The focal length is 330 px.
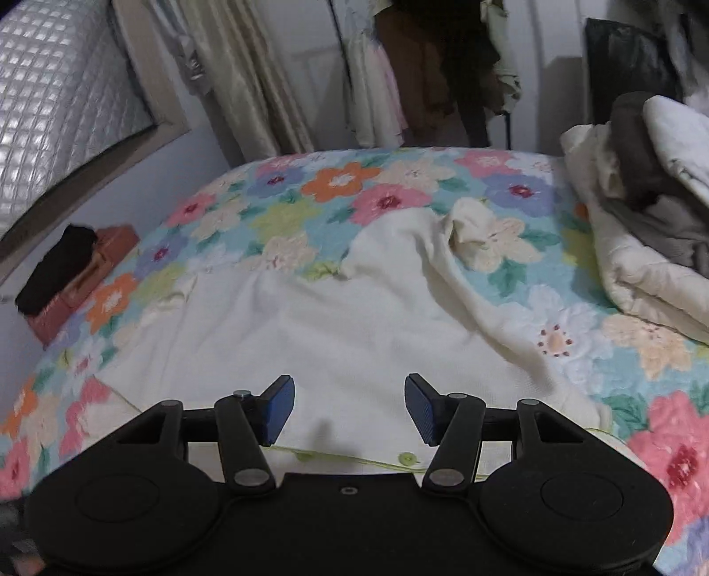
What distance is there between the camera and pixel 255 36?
991 mm

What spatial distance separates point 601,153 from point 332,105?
1255 mm

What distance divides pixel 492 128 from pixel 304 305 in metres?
0.93

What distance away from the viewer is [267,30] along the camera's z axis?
107.2 cm

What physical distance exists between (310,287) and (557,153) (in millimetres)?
1234

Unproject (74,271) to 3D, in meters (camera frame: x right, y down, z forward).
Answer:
(-0.754, -0.100, 0.676)

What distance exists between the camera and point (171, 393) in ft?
1.21

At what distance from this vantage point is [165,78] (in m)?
0.99

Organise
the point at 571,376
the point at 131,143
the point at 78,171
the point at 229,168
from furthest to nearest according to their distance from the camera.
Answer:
the point at 229,168, the point at 131,143, the point at 78,171, the point at 571,376

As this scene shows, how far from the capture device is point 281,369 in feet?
1.19

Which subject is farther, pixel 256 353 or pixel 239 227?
pixel 239 227

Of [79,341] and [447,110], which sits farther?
[447,110]

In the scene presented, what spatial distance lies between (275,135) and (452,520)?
1475 mm

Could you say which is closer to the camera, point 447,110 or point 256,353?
point 256,353

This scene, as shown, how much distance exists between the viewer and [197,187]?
129.9 cm

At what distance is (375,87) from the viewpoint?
845mm

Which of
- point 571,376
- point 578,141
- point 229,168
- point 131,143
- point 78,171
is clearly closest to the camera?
point 571,376

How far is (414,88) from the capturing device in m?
0.86

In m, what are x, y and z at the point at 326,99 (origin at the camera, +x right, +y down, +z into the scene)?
(-0.100, -0.954, 1.295)

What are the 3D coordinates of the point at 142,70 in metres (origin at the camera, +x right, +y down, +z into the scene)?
(-0.832, -0.964, 0.881)

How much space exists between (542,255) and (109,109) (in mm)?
1349

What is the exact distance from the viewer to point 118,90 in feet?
2.64

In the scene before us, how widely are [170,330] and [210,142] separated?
4.016 ft
